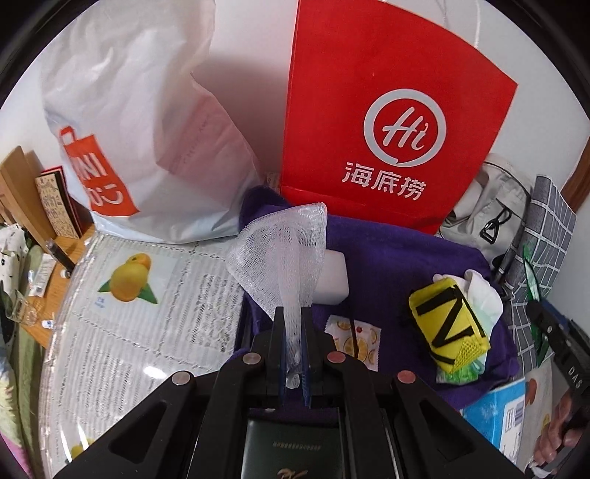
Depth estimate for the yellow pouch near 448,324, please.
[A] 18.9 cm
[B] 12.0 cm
A
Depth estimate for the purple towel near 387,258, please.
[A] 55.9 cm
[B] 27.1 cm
B
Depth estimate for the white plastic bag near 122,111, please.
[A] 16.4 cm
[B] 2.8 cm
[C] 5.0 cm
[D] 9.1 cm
D
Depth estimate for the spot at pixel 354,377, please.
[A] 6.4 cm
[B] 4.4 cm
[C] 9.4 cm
A
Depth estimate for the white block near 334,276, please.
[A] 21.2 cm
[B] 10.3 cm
A
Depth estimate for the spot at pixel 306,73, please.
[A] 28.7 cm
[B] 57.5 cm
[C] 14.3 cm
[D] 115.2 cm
C
